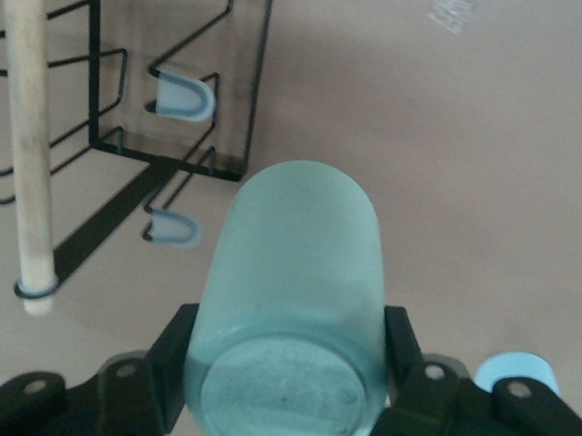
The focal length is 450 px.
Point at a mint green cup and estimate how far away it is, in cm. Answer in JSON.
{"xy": [285, 363], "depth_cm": 11.9}
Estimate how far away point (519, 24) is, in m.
0.313
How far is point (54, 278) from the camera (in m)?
0.247
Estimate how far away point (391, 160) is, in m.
0.362
